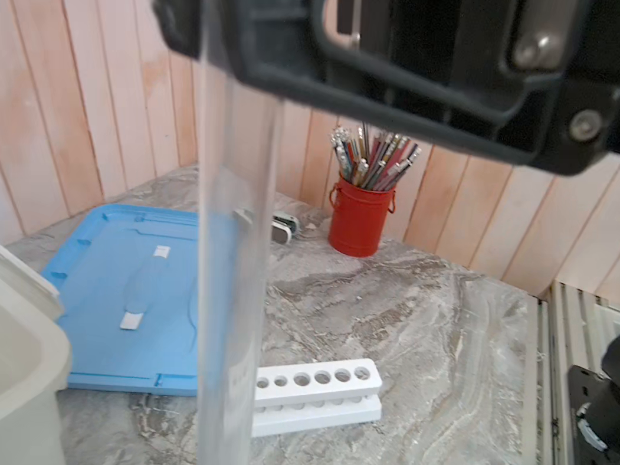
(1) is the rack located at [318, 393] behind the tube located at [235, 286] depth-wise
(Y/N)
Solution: Y
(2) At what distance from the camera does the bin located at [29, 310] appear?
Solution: I'd estimate 24.8cm.
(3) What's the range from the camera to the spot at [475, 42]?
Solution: Depth: 9.2cm.
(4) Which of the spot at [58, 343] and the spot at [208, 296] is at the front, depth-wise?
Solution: I'd say the spot at [208, 296].
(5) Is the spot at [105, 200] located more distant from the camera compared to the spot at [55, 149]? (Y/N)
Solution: Y
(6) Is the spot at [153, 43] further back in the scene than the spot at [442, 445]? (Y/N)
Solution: Y
